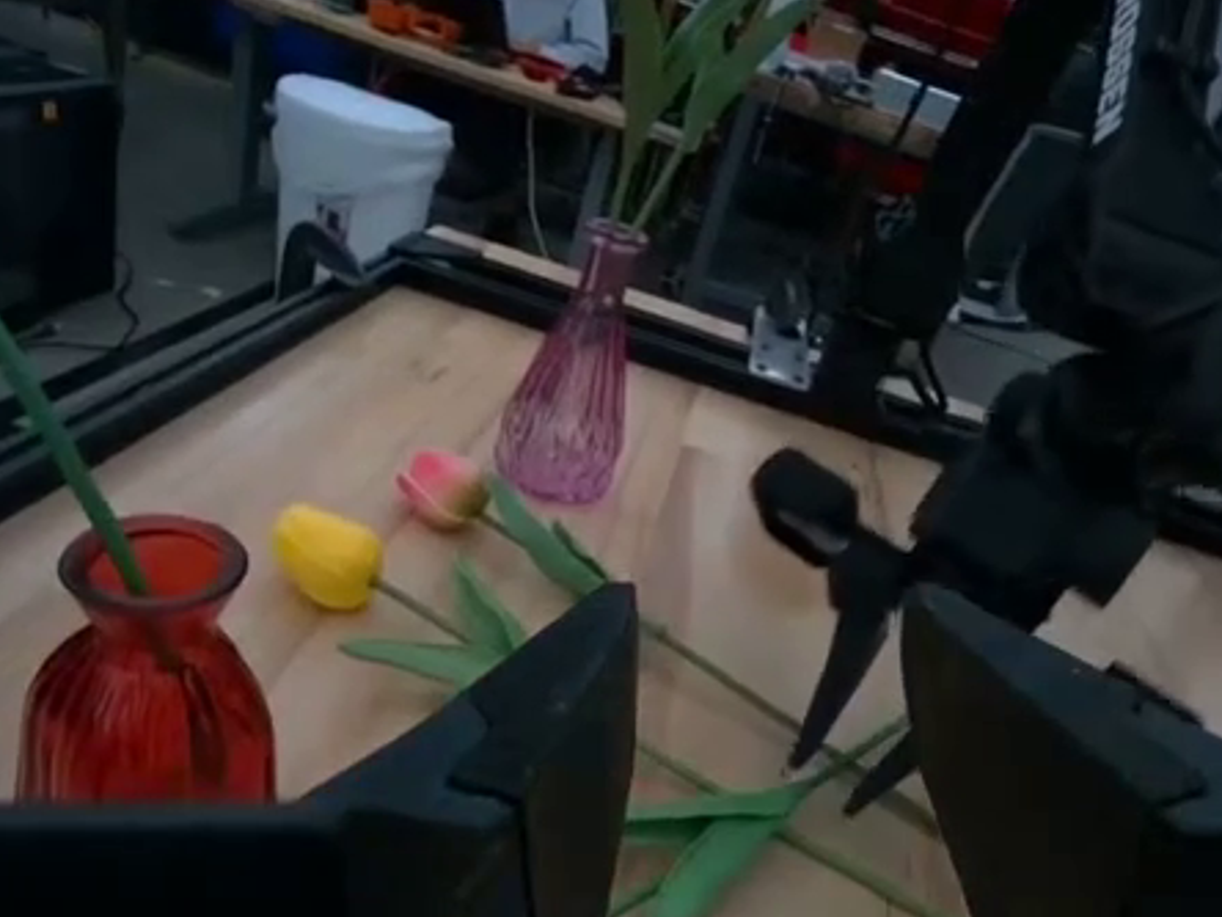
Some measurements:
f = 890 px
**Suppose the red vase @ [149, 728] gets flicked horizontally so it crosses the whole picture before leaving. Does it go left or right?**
right

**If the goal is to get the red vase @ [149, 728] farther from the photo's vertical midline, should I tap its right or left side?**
right

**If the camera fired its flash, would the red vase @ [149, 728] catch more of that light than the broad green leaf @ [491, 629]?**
yes

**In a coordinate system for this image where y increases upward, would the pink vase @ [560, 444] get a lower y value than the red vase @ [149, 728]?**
no

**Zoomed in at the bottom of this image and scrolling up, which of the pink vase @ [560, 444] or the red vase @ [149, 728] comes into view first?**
the red vase

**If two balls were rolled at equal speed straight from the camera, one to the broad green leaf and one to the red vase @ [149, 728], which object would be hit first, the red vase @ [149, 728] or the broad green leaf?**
the red vase

